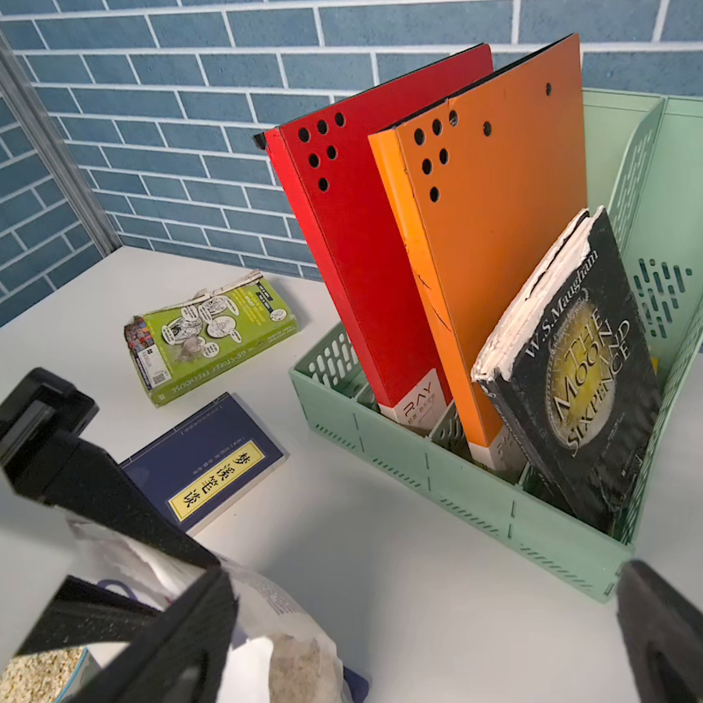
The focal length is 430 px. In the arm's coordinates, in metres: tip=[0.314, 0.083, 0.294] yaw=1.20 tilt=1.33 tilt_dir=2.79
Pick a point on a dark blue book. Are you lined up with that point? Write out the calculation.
Dark blue book: pixel (207, 461)
Where the gripper would land if it went straight down: below the picture
Offset right in the picture: about -0.246 m
Offset up in the picture: about 0.229 m
Picture right, in the arm's axes = (cos(yaw), sin(yaw)) = (cos(1.20), sin(1.20)) = (0.362, 0.932)
Picture up, in the arm's axes = (-sin(yaw), cos(yaw)) = (-0.932, 0.362)
Move = offset right * picture right + offset up * picture up = -0.246 * (0.362, 0.932) + 0.229 * (-0.932, 0.362) = (-0.302, -0.146) m
Target = tip + move = (0.314, 0.083) + (-0.302, -0.146) = (0.012, -0.063) m
Distance to move = sqrt((-0.302)^2 + (-0.146)^2) = 0.335 m
Lined up (within 0.02 m)? 0.335 >= 0.02, so no
